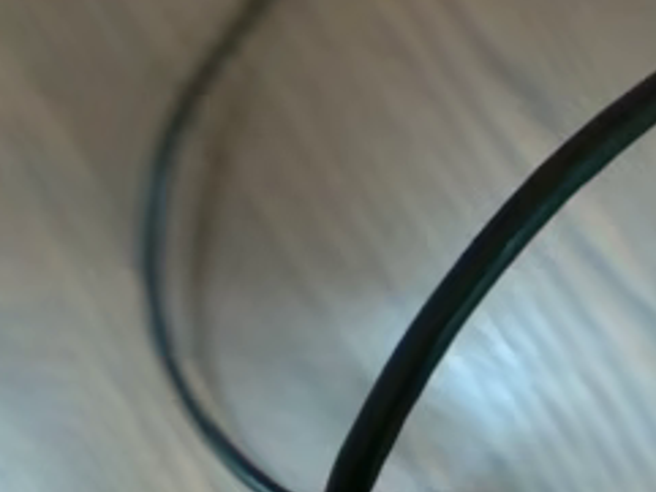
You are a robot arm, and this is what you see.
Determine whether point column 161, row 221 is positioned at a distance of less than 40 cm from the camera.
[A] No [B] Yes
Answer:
[B]
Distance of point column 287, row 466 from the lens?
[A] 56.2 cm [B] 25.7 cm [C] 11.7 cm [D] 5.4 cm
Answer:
[B]
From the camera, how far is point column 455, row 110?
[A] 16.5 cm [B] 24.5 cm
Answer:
[B]
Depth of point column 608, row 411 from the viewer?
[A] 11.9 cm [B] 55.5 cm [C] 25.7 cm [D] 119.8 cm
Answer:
[C]
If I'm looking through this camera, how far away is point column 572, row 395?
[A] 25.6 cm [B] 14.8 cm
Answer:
[A]
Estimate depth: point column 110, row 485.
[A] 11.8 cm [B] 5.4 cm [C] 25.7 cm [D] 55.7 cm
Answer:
[C]
